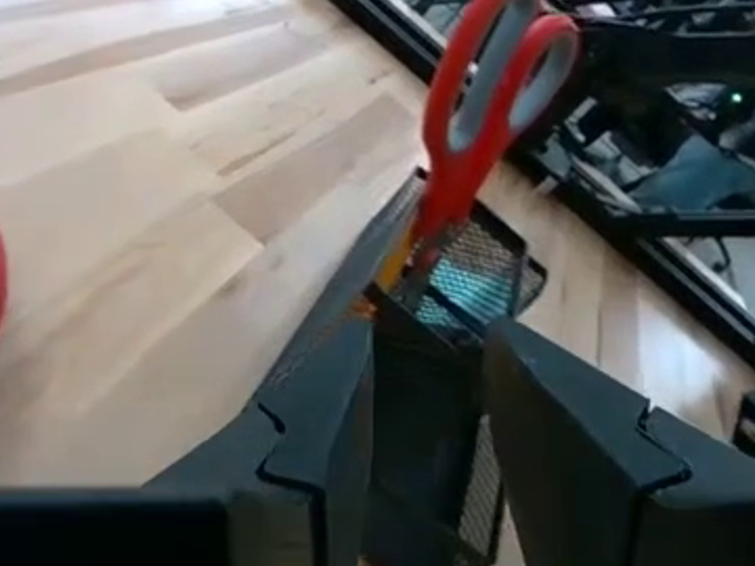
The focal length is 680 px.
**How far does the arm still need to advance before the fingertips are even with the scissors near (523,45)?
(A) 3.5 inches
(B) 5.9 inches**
(B)

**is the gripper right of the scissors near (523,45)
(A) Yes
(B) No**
(B)

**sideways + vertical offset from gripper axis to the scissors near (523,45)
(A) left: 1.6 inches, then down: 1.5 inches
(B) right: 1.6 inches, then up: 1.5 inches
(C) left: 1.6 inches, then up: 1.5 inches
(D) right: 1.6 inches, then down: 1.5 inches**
(B)

